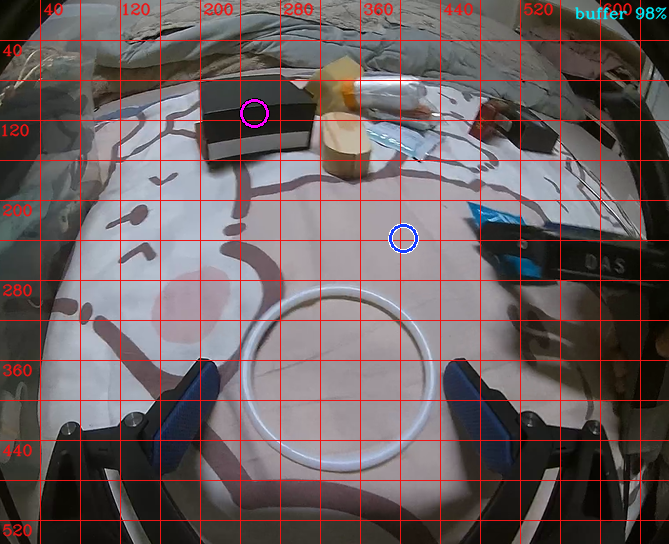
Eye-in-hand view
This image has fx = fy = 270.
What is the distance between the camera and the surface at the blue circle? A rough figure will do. That's 0.16 meters.
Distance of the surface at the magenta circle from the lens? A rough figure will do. That's 0.18 meters.
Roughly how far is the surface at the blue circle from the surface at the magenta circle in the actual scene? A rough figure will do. Somewhere around 0.15 meters.
